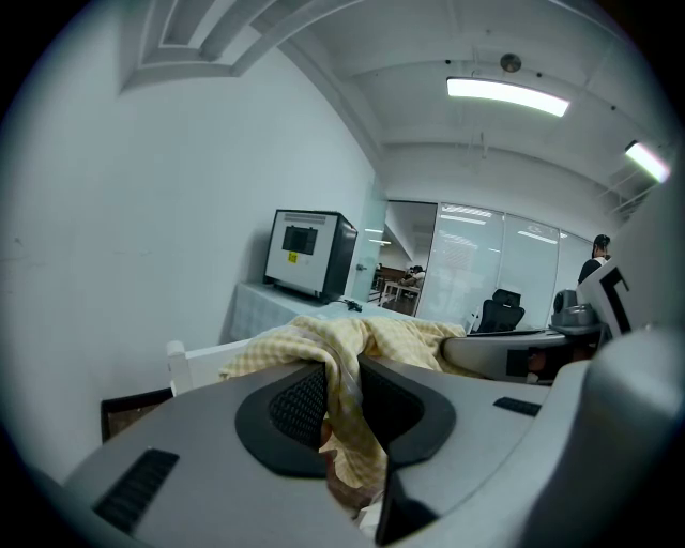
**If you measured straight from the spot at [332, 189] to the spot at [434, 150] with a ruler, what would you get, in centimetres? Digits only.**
233.4

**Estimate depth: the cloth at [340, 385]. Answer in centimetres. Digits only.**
8.9

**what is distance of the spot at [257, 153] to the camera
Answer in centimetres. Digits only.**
79.8

